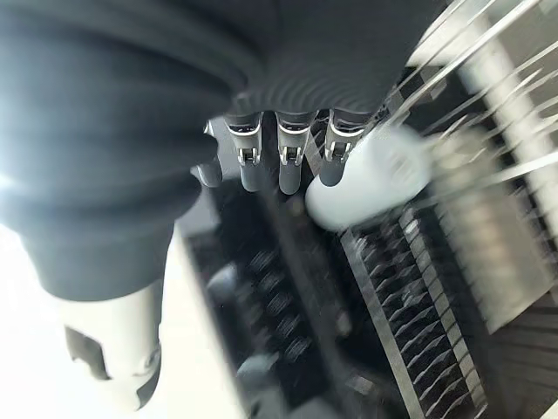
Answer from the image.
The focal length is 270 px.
**Question:** How far is the point at x=336, y=70 from where the picture was taken in m? Number only.
**Answer:** 0.067

**Question:** Say how far the point at x=397, y=326 is from the point at x=541, y=336. Give it in m. Number only.
**Answer:** 0.266

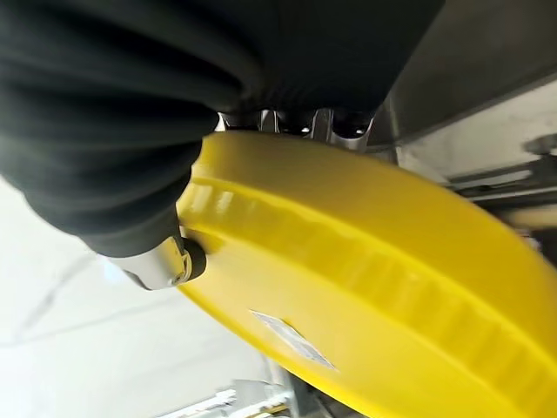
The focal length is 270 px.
**Question:** How far is the point at x=362, y=84 from where the picture was taken in m? Number only.
**Answer:** 0.077

**Question:** Say how far the point at x=220, y=261 is from the point at x=310, y=289. Give it in m. Number only.
**Answer:** 0.047

